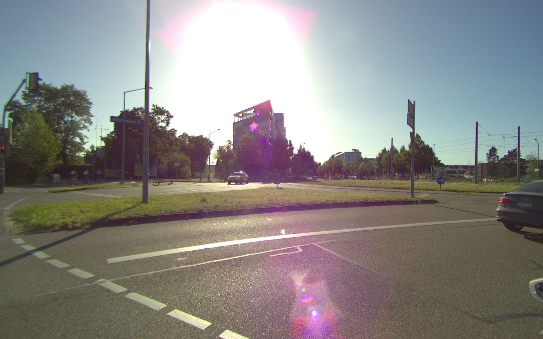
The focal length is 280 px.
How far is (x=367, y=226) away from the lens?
291 inches

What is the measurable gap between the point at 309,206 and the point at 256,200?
209 cm

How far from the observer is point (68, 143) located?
2469 inches

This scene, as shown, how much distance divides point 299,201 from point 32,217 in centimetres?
804

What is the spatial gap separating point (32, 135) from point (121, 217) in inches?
1139

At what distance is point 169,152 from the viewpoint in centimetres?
6950

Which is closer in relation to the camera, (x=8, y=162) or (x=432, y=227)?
(x=432, y=227)

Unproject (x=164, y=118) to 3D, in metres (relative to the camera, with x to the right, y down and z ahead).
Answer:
(-23.68, -11.17, 60.57)

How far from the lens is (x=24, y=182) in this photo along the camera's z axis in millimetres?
25482

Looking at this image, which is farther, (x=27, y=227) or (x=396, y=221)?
(x=396, y=221)

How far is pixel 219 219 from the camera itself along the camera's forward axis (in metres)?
7.88

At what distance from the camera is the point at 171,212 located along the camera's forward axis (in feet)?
26.1

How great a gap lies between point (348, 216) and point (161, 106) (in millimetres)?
60426

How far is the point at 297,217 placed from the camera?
833 centimetres

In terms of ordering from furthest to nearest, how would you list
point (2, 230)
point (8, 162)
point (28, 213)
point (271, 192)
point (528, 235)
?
point (8, 162), point (271, 192), point (28, 213), point (528, 235), point (2, 230)

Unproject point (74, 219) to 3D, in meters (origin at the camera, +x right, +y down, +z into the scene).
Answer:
(-4.86, 1.11, 6.79)

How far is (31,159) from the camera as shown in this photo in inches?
1093

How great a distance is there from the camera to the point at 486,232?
22.8 feet

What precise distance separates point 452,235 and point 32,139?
35.4 meters

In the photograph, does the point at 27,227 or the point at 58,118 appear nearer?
the point at 27,227

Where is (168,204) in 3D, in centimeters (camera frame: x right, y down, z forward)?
(-338, 103, 897)

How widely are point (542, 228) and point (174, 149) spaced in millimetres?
81212

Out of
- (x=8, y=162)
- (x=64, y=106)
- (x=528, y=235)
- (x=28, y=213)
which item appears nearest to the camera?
(x=528, y=235)
